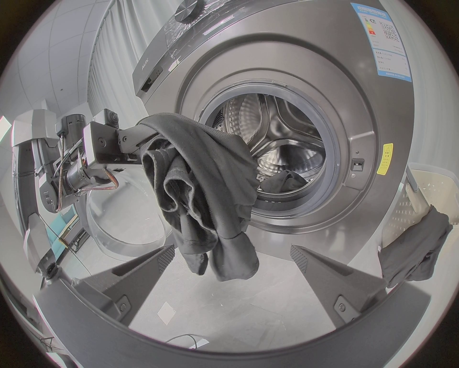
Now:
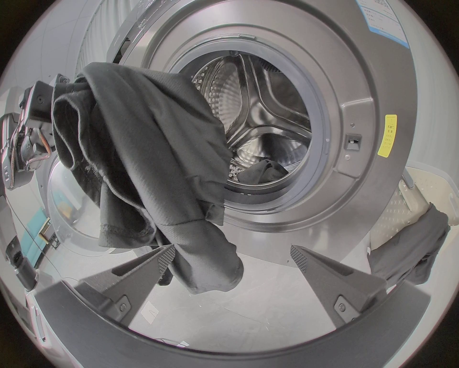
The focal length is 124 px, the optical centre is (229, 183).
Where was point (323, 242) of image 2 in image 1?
[339, 240]
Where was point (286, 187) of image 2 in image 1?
[304, 196]
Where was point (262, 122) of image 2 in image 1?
[280, 134]
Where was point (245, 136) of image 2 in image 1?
[265, 147]
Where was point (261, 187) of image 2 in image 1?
[283, 196]
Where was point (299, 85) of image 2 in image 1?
[318, 125]
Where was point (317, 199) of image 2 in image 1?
[330, 206]
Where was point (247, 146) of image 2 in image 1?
[266, 156]
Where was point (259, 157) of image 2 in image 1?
[278, 165]
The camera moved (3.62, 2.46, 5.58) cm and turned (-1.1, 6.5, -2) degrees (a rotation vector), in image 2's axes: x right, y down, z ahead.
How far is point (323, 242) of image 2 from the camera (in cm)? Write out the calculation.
Match in image 1: (339, 240)
Lens distortion: too large to triangulate
Depth by eye ≈ 23.1 cm
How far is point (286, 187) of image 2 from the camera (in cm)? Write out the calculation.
Match in image 1: (304, 196)
Lens distortion: too large to triangulate
Depth by eye ≈ 24.7 cm
